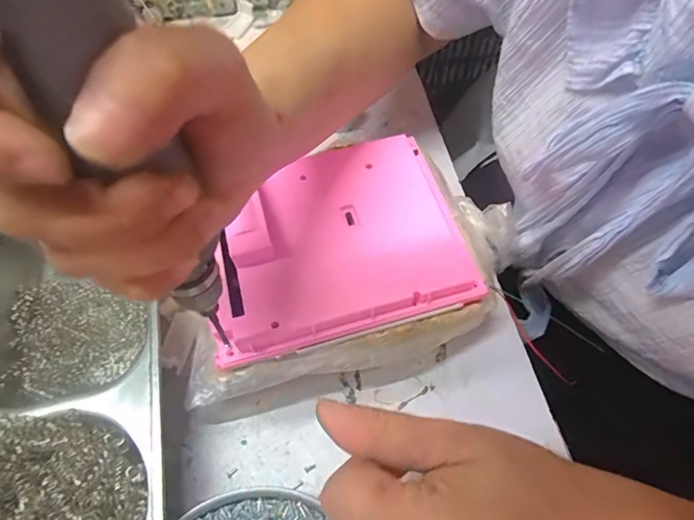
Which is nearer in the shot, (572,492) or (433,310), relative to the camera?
(572,492)

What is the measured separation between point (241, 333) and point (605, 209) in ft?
0.67

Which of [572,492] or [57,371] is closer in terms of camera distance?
[572,492]

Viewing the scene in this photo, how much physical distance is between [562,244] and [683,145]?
3.60 inches

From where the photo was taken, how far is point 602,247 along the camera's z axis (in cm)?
23.2

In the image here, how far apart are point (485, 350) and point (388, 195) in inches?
4.80

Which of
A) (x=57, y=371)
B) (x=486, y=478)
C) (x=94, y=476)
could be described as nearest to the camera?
(x=486, y=478)

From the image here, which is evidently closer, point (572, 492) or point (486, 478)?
point (486, 478)

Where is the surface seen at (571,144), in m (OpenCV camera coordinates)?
(0.120, -0.062, 0.241)

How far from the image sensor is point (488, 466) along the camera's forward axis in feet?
0.53

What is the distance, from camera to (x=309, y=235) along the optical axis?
0.28 metres

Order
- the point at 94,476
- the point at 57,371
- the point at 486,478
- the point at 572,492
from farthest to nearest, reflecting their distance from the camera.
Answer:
the point at 57,371 > the point at 94,476 > the point at 572,492 > the point at 486,478

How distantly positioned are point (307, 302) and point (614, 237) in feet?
0.54

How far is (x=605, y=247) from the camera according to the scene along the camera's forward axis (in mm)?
230

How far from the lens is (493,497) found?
0.484 ft

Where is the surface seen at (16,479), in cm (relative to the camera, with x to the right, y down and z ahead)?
(-16.1, 10.7, 21.9)

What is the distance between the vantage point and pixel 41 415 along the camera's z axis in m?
0.24

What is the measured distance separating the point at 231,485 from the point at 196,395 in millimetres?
57

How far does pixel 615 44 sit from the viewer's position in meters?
0.20

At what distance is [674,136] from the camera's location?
0.656 feet

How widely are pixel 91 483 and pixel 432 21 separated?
331mm

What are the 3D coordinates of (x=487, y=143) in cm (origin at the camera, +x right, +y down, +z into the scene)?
(28.9, -24.0, 92.5)

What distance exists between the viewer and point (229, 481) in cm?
25.9
